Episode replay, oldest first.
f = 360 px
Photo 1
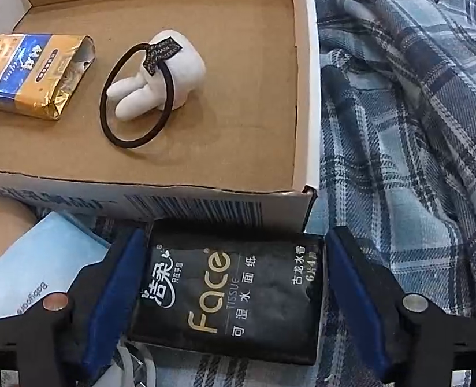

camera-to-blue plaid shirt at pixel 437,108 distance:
14 cm
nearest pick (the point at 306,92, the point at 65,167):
the point at 306,92
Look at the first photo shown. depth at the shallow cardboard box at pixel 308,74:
13 cm
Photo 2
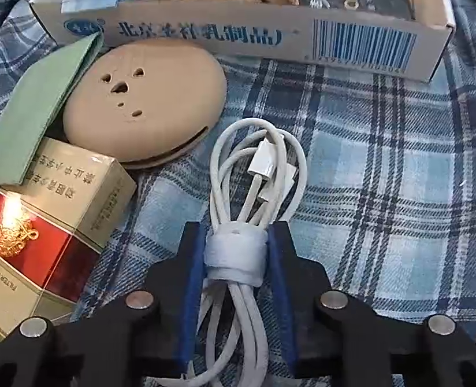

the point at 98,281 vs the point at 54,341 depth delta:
6 cm
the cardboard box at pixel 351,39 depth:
15 cm
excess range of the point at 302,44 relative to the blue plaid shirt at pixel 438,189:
2 cm
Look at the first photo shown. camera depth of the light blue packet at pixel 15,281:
11 cm
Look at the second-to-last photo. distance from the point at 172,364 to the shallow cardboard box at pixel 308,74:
12 cm
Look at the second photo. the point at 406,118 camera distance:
16 cm
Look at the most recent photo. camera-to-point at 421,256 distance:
13 cm
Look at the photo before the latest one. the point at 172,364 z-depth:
12 cm
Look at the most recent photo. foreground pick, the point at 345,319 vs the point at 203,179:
the point at 345,319
